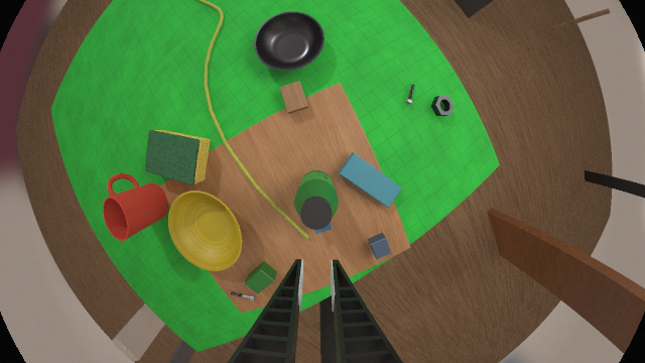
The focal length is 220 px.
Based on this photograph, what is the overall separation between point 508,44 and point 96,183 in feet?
8.082

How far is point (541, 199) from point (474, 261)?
0.985m

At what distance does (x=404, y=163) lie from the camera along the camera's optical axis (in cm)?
32.9

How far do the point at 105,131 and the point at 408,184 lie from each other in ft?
2.093

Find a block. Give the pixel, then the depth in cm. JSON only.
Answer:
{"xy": [370, 179], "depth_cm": 31.1}

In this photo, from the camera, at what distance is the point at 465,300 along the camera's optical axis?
4.721ft

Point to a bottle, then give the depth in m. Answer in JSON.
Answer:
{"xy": [315, 206], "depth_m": 0.199}

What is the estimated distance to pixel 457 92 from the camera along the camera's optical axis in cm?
30.8

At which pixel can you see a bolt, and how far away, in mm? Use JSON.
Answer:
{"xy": [410, 95], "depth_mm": 301}

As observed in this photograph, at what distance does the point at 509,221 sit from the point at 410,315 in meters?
1.049

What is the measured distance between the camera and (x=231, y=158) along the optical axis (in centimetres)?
32.0

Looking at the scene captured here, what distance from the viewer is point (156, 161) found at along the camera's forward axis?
0.909 feet

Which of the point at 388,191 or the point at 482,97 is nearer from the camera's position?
the point at 388,191

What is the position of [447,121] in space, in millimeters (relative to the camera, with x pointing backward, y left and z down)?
(-317, -214, -102)

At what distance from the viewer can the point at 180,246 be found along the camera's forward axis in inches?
12.21

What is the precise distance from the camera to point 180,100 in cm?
30.0

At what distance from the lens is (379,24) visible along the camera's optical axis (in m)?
0.285

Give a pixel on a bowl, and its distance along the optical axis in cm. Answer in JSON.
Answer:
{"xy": [205, 231], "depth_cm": 33.8}

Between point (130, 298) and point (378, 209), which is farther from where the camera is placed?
point (130, 298)

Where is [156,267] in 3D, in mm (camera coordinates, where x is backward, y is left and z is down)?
(-358, 371, 193)

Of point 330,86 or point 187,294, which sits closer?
point 330,86
